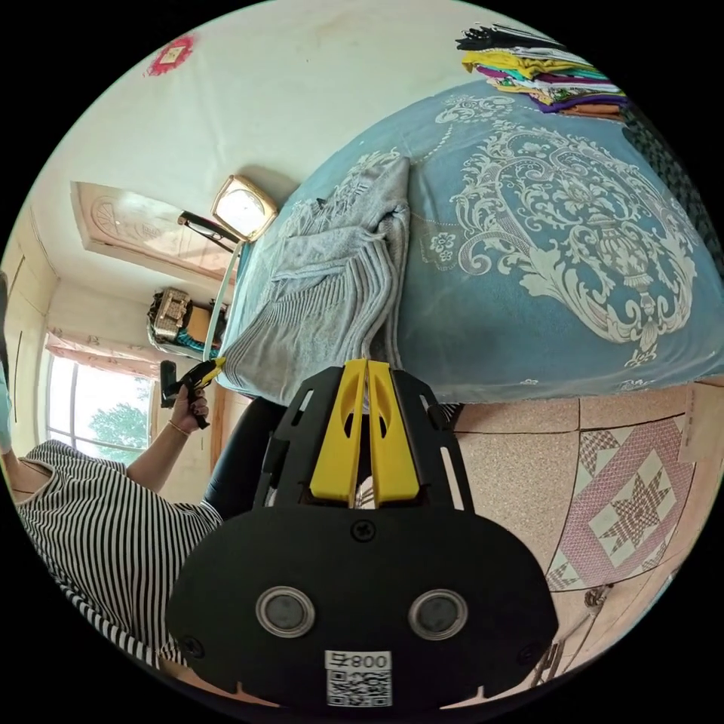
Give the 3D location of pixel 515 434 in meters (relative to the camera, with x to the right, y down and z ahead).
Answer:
(0.486, 0.214, 0.549)

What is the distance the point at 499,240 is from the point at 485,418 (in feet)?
1.948

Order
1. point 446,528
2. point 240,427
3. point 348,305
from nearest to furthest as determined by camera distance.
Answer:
point 446,528 → point 348,305 → point 240,427

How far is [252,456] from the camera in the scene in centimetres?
39.8

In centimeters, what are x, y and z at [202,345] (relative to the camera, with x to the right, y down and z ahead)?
(-185.3, -25.9, 201.4)

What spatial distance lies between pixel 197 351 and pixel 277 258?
207.4cm

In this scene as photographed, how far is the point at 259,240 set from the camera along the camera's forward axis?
1.007 m

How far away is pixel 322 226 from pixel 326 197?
0.180 meters

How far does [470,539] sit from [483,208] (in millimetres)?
345

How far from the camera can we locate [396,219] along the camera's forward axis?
0.300m

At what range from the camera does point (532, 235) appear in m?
0.166

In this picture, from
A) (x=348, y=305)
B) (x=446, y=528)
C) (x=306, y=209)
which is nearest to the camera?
(x=446, y=528)

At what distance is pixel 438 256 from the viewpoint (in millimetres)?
250

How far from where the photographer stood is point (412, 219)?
0.296m

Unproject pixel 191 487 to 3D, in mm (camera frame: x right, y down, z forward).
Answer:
(-2354, 1649, 2035)

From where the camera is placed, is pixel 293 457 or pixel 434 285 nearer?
pixel 293 457

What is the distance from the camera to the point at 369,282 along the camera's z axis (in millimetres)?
289

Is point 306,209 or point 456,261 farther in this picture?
point 306,209

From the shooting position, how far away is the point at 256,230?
1004 mm

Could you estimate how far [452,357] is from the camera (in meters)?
0.230

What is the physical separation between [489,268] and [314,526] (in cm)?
26.8

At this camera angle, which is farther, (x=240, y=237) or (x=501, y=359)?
(x=240, y=237)

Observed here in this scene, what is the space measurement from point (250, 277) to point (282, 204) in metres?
0.439
